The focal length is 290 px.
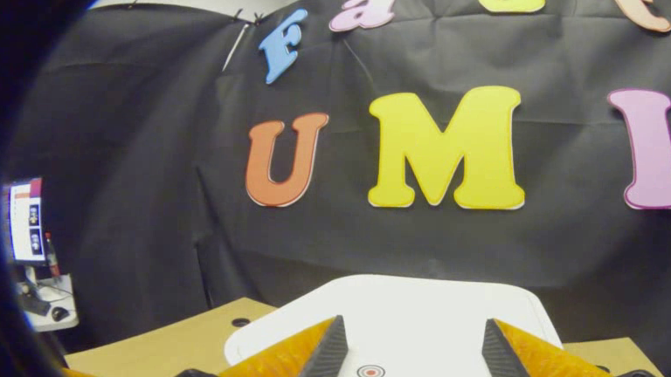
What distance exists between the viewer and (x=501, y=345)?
9.3 centimetres

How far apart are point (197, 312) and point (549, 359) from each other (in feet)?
3.942

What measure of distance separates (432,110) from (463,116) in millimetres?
75

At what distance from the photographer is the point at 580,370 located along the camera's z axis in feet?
0.174

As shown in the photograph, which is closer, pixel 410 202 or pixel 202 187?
pixel 410 202

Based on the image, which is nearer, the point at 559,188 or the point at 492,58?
the point at 559,188

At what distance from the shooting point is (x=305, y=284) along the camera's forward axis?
73.8cm

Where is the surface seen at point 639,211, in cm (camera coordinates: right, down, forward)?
(54.9, 2.8, 28.2)

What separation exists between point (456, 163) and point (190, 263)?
3.342 ft

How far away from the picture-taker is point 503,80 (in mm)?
489

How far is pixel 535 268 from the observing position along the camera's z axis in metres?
0.413

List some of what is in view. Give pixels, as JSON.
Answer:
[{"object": "lid", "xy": [415, 314]}]

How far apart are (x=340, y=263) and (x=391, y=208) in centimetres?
20.7

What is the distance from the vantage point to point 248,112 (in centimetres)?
96.3

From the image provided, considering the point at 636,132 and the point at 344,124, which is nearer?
the point at 636,132

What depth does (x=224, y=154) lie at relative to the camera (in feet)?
3.274

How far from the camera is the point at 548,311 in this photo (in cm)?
38.4

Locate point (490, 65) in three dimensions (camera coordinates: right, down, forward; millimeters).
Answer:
(322, -337, 509)
